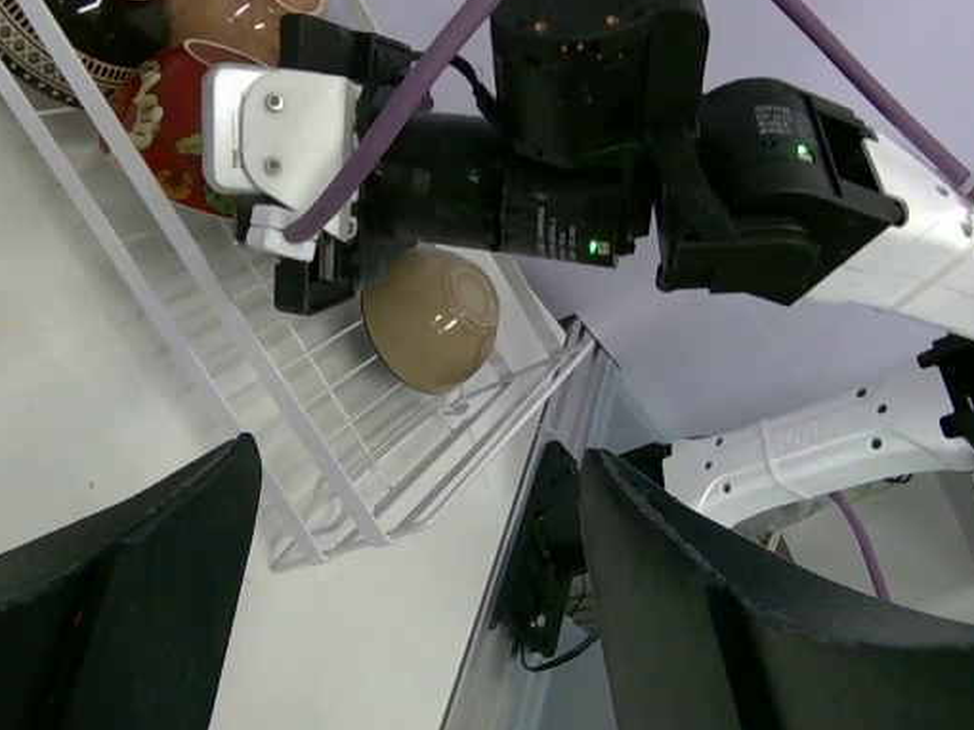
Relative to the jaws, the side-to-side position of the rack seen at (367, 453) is 5.3 centimetres left.
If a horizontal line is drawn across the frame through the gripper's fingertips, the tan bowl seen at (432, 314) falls above it.
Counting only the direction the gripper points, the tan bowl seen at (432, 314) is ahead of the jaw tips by 27.5 centimetres.
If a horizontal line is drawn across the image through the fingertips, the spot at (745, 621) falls below it.
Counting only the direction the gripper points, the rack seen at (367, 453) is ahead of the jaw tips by 20.7 centimetres.
